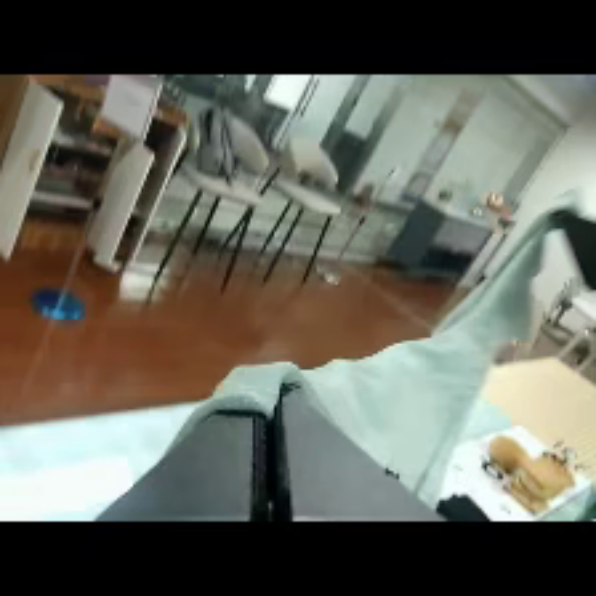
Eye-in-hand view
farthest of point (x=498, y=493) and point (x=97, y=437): point (x=498, y=493)
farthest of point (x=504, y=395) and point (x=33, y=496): point (x=504, y=395)
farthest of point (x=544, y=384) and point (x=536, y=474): point (x=544, y=384)
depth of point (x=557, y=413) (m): 2.3
